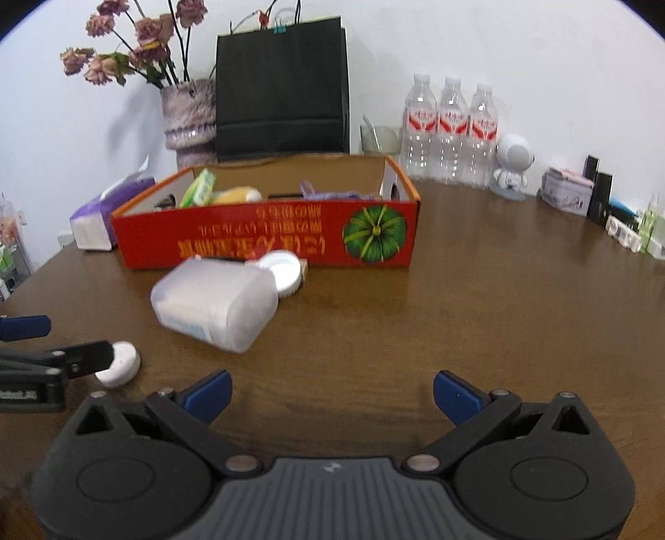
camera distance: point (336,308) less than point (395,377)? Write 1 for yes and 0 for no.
0
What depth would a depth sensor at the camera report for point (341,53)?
396 mm
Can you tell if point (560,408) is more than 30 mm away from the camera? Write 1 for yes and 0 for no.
1
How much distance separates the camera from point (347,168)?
446 mm
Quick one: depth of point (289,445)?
157 mm
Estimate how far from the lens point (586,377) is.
178 mm
